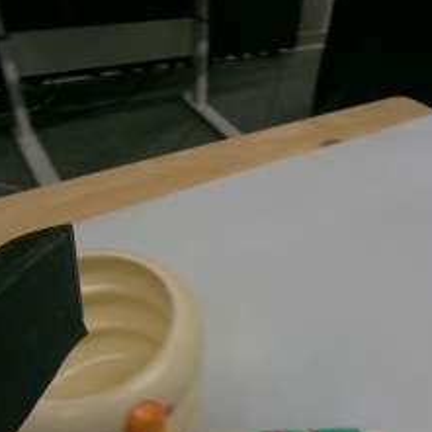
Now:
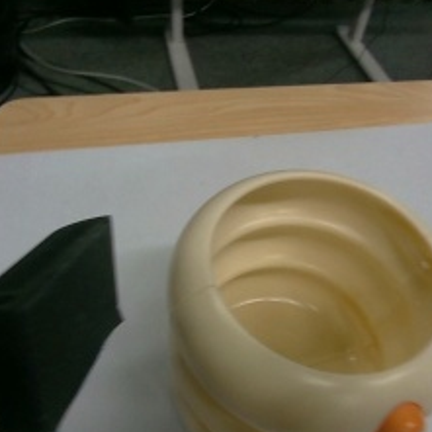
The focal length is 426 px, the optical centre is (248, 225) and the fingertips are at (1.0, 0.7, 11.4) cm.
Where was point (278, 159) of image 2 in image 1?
[100, 237]
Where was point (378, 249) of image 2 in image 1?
[147, 295]
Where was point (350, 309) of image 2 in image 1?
[153, 346]
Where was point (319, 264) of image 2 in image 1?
[122, 320]
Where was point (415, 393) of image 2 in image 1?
[152, 391]
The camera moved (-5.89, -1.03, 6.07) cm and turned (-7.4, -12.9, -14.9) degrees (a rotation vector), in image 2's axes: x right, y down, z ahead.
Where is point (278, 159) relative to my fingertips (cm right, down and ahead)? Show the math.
Match in image 1: (100, 237)
Lens distortion: small
Corrected for the turn = (100, 237) rotated by (7.4, 12.9, 14.9) degrees = (208, 158)
Parallax in x = 208 − 278 = -70 px
Pixels from centre = 208 − 248 = -40 px
Depth = (focal length × move right − pixels from centre × move ahead) ÷ parallax = (426 × (-5.89) − (-40) × 6.07) ÷ (-70) = (-2509.14 − (-242.8)) ÷ (-70) = -2266.34 ÷ (-70) = 32.4 cm
Right of the camera = (x − centre x) × depth ÷ focal length = (278 − 248) × 32.4 ÷ 426 = 2.3 cm
Down from the camera = (y − centre y) × depth ÷ focal length = (159 − 225) × 32.4 ÷ 426 = -5.0 cm
Offset = (right, down, depth) − fingertips = (2.3, -5.0, 32.4) − (1.0, 0.7, 11.4) = (1.3, -5.7, 21.0) cm
Between the fingers? no
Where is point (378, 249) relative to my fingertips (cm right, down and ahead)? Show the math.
Match in image 1: (147, 295)
Lens distortion: small
Corrected for the turn = (147, 295) rotated by (7.4, 12.9, 14.9) degrees = (237, 224)
Parallax in x = 237 − 378 = -141 px
Pixels from centre = 237 − 248 = -11 px
Depth = (focal length × move right − pixels from centre × move ahead) ÷ parallax = (426 × (-5.89) − (-11) × 6.07) ÷ (-141) = (-2509.14 − (-66.77)) ÷ (-141) = -2442.37 ÷ (-141) = 17.3 cm
Right of the camera = (x − centre x) × depth ÷ focal length = (378 − 248) × 17.3 ÷ 426 = 5.3 cm
Down from the camera = (y − centre y) × depth ÷ focal length = (249 − 225) × 17.3 ÷ 426 = 1.0 cm
Offset = (right, down, depth) − fingertips = (5.3, 1.0, 17.3) − (1.0, 0.7, 11.4) = (4.3, 0.3, 5.9) cm
Between the fingers? no
